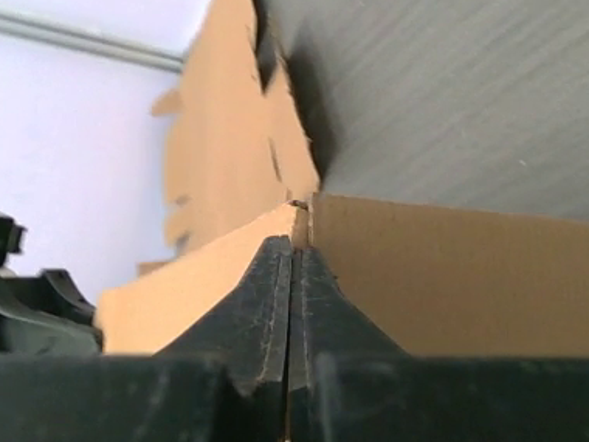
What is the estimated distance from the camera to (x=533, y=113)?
12.72 inches

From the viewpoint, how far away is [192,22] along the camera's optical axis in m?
0.989

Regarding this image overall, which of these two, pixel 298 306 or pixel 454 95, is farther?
pixel 454 95

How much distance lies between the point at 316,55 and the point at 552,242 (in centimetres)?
41.1

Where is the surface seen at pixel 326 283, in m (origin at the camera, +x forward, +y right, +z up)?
(0.115, 0.006, -0.012)

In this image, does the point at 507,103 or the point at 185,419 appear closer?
the point at 185,419

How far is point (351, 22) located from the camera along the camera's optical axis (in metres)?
0.513

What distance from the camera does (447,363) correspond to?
1.38 inches

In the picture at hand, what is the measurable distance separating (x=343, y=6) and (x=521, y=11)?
0.723ft

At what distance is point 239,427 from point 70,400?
17 mm

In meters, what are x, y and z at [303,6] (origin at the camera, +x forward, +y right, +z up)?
(0.605, 0.009, 0.217)

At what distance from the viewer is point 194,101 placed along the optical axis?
0.915 metres

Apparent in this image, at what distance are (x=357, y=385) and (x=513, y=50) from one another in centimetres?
34.7

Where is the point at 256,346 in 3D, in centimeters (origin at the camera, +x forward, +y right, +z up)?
(8.6, -0.5, -1.7)

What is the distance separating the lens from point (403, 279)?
0.535ft

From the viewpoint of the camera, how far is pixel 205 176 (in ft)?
2.699

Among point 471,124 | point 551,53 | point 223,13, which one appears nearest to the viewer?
point 551,53

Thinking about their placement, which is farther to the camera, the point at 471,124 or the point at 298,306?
the point at 471,124

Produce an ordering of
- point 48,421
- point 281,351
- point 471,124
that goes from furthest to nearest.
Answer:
1. point 471,124
2. point 281,351
3. point 48,421

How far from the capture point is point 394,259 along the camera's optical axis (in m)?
0.163

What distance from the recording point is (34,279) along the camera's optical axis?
446 millimetres

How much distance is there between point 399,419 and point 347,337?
0.187 feet
